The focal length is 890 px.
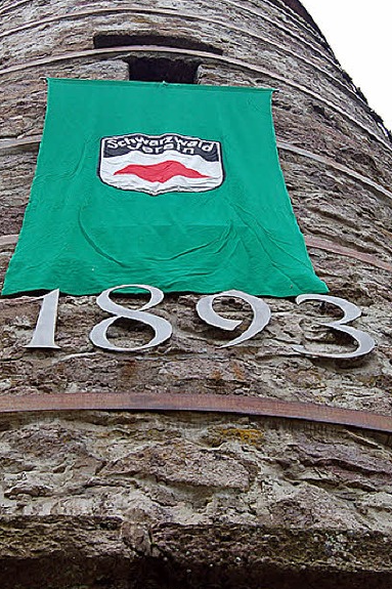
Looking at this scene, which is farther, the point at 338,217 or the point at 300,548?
the point at 338,217

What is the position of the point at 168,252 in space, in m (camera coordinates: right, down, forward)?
(-0.12, -0.17, 3.69)

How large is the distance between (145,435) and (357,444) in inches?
26.8

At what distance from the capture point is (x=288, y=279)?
3.60 metres

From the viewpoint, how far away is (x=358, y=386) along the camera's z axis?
10.3 ft

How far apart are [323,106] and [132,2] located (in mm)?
1878

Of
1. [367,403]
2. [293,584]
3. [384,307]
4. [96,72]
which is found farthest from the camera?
[96,72]

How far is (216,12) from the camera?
6855mm

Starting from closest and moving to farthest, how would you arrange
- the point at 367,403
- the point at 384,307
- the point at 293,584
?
the point at 293,584, the point at 367,403, the point at 384,307

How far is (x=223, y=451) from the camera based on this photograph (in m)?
2.72

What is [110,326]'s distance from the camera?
3.23 metres

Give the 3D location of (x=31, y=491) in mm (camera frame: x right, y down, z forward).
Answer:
(-465, 553, 2520)

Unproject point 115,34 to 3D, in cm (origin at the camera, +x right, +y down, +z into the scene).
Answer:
(-56, -181, 609)

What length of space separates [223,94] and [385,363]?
2296 mm

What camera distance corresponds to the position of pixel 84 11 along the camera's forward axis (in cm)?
651

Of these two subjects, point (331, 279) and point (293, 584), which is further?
point (331, 279)

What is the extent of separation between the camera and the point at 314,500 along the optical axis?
8.52 ft

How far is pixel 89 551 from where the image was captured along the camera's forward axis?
2.36 meters

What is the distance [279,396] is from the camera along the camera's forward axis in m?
3.00

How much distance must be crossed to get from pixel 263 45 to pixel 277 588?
4955mm

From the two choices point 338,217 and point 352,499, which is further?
point 338,217

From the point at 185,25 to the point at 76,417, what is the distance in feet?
13.9

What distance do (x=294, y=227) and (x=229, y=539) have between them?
1862mm
